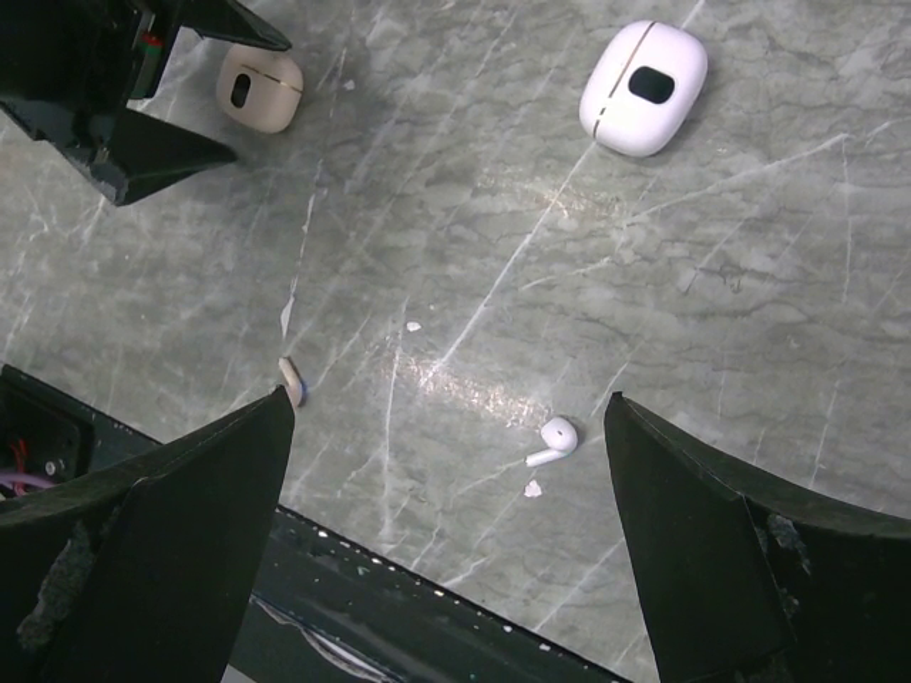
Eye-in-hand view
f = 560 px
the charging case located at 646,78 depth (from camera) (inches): 9.1
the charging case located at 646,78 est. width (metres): 0.044
